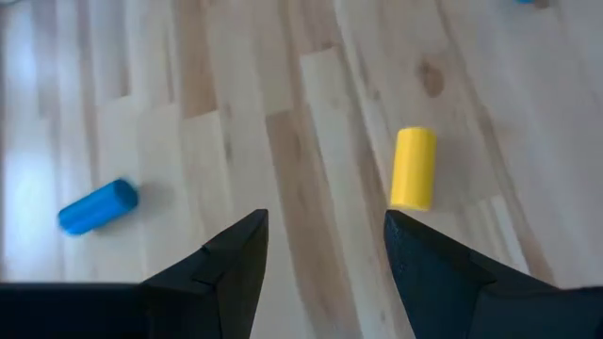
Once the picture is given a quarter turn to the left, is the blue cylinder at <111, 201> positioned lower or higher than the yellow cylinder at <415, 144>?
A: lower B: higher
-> A
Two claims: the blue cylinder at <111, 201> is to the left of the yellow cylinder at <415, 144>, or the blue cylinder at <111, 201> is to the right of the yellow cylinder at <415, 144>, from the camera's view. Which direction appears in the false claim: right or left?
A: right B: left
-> A
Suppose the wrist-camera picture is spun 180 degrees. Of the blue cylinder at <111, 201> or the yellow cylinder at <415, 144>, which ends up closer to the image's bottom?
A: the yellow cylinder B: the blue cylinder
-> A
